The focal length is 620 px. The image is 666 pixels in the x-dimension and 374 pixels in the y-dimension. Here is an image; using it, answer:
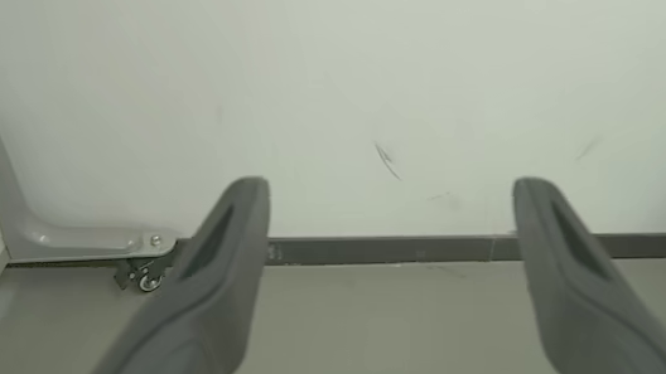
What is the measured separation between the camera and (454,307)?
85.3cm

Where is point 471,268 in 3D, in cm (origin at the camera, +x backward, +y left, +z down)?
(-91.3, -20.9, 12.3)

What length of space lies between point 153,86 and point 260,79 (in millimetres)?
134

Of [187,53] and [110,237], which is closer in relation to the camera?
[187,53]

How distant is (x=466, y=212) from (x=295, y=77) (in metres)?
0.317

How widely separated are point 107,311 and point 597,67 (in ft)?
2.371

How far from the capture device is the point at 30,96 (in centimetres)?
80.9

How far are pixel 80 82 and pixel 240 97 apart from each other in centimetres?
19.7

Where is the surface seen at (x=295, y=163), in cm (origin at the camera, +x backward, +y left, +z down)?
(-85.3, 4.8, -3.4)

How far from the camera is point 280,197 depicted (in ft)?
2.898

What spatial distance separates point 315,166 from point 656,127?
0.471 metres

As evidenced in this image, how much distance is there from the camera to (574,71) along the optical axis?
75.3 cm

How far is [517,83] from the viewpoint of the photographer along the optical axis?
0.768m

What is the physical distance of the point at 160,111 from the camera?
2.674 ft

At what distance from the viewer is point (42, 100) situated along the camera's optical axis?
2.661 ft

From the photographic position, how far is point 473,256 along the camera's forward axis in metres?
0.923

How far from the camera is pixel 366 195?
87.8 cm

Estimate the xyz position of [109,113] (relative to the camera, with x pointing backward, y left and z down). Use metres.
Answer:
(-0.819, 0.283, -0.095)

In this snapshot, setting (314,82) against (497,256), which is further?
(497,256)

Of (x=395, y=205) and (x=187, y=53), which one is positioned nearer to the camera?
(x=187, y=53)

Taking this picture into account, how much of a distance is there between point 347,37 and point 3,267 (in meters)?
0.540
